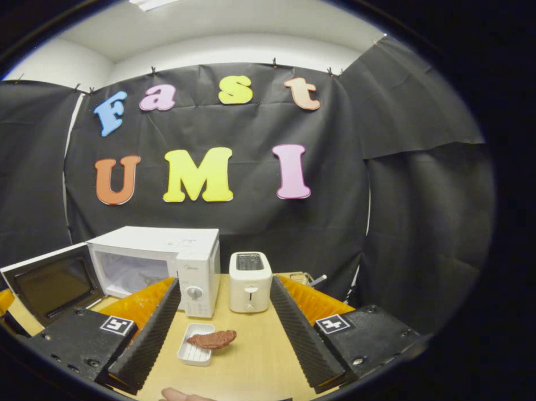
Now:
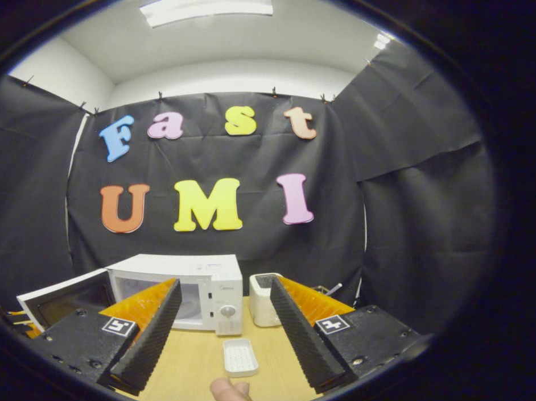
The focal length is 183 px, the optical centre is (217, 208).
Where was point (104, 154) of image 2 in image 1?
[99, 130]
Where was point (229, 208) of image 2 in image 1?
[220, 179]
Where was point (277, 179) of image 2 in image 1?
[273, 150]
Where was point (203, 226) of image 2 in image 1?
[193, 197]
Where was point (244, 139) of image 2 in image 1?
[239, 108]
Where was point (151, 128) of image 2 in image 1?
[143, 101]
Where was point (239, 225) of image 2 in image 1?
[229, 196]
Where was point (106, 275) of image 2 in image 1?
[85, 249]
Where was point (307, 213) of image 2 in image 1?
[304, 188]
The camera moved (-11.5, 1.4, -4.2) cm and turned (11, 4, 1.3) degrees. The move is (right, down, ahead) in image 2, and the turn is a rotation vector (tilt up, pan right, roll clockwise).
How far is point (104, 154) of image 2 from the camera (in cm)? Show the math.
Same point in image 1: (99, 130)
Lens distortion: too large to triangulate
Depth ~ 97.8 cm
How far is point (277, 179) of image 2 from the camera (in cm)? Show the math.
Same point in image 1: (273, 150)
Lens distortion: too large to triangulate
Depth ~ 94.0 cm
